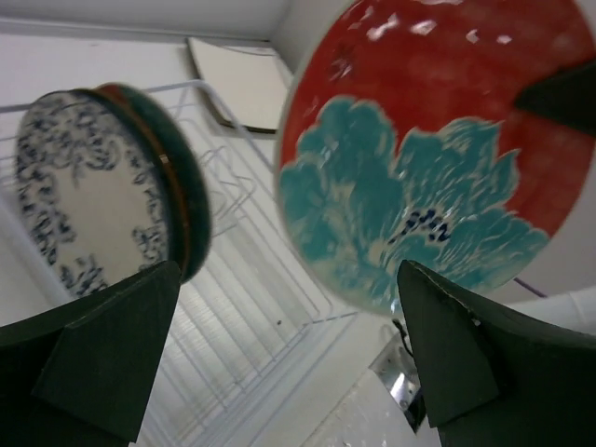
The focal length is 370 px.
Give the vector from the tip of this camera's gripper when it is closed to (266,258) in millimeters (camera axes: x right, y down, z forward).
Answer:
(-47, 30, 427)

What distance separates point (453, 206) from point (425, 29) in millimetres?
114

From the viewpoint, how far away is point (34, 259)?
0.39 metres

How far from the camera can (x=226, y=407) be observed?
0.43 metres

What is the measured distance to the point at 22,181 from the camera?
366 mm

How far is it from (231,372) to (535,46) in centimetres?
44.1

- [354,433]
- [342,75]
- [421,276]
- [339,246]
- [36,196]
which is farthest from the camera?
[354,433]

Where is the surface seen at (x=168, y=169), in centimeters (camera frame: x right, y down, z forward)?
(-10.6, -4.8, 28.9)

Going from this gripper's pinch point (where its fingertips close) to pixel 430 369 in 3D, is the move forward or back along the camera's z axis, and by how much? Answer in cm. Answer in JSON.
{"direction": "back", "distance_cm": 3.7}

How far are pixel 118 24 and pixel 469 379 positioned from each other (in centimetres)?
78.8

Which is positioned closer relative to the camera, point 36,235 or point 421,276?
point 421,276

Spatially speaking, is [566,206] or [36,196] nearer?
[566,206]

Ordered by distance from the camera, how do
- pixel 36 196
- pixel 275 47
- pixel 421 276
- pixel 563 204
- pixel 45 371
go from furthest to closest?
pixel 275 47 → pixel 36 196 → pixel 563 204 → pixel 421 276 → pixel 45 371

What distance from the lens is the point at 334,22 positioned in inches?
6.75

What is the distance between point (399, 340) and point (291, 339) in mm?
224

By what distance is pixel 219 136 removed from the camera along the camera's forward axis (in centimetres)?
64.8

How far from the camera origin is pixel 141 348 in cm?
11.4

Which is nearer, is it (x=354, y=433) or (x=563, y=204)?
(x=563, y=204)

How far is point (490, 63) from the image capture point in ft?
0.69

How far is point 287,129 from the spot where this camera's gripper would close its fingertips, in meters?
0.08

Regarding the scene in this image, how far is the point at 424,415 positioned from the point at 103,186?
0.58 meters

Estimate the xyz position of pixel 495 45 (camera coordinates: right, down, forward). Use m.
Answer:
(0.112, -0.105, 0.206)

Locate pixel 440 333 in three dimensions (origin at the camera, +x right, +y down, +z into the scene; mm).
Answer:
(40, 30, 104)

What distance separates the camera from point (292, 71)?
945 mm

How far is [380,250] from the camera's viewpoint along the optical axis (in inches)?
9.47

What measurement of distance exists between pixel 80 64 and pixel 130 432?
611 mm

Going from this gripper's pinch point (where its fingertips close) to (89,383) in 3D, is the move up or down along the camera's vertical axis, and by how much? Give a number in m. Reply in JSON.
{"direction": "down", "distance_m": 0.021}
